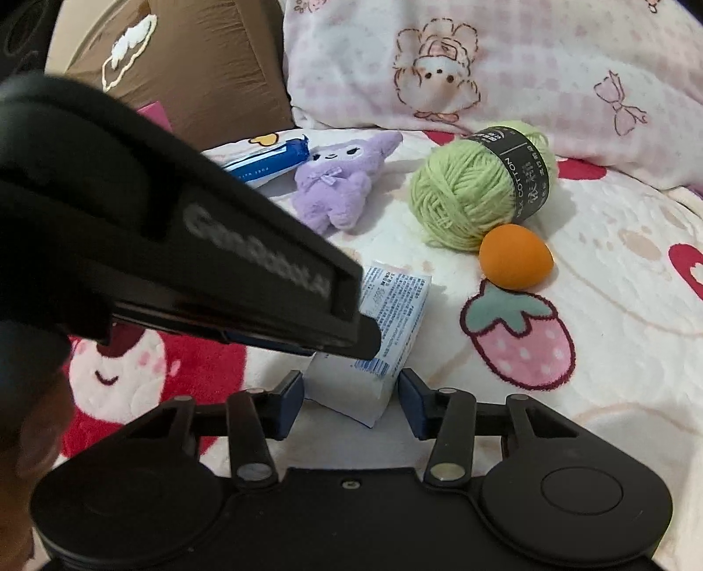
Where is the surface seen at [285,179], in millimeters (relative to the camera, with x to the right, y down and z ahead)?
(-64, -121, 289)

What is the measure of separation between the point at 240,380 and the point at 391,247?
0.427 feet

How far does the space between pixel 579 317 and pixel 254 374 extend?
0.630ft

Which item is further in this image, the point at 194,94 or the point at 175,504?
the point at 194,94

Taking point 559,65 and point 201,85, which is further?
point 201,85

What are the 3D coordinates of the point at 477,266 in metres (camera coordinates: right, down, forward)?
(0.080, -0.027, 0.204)

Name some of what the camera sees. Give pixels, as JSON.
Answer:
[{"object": "tissue pack", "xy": [387, 325]}]

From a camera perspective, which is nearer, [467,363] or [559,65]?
[467,363]

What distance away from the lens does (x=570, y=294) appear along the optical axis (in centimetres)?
18.0

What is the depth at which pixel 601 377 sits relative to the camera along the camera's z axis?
0.467 feet

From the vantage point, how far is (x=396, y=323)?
0.452ft

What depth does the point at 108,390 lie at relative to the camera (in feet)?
0.54

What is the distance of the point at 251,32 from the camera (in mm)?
279

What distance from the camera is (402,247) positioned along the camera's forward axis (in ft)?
0.73

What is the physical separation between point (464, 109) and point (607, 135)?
168 mm

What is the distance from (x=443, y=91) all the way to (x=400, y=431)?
0.34 metres

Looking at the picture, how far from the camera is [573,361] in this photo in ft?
0.50

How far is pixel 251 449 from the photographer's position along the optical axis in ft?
0.22
